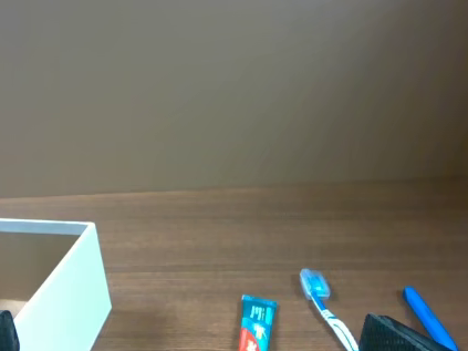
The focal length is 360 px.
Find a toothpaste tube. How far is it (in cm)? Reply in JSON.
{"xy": [259, 308], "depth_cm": 34.8}
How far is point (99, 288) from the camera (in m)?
0.34
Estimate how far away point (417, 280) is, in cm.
38.9
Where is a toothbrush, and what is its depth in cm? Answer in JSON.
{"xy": [315, 287], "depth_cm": 37.2}
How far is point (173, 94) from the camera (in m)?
0.56
